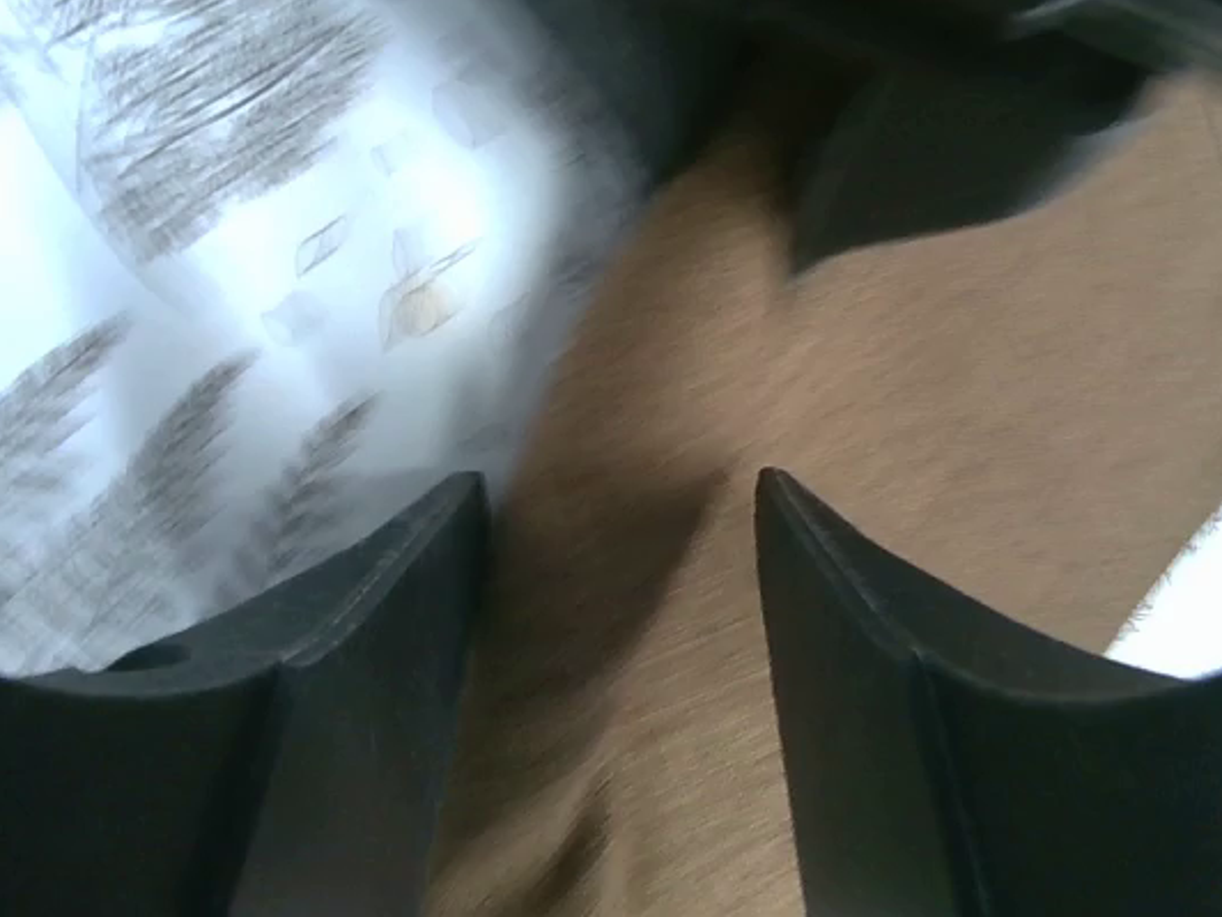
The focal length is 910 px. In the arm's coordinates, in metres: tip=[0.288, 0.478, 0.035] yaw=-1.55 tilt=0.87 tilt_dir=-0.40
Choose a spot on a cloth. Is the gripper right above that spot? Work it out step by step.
Cloth: at (1027, 398)
Spot straight below the gripper: (589, 479)
Error right in the image ~ 0.114 m
Error up in the image ~ 0.009 m
Image right, in the arm's axes = (cos(yaw), sin(yaw)) = (cos(-1.55), sin(-1.55)) = (0.021, -1.000)
Image up, in the arm's axes = (-sin(yaw), cos(yaw)) = (1.000, 0.021)
Move = error right * image right + error up * image up = 0.114 * (0.021, -1.000) + 0.009 * (1.000, 0.021) = (0.011, -0.114) m
Goal = tip + move = (0.288, 0.478) + (0.011, -0.114) = (0.299, 0.364) m
Length of the move = sqrt(0.011**2 + (-0.114)**2) = 0.115 m
Lined up (within 0.02 m)? 0.115 >= 0.02, so no
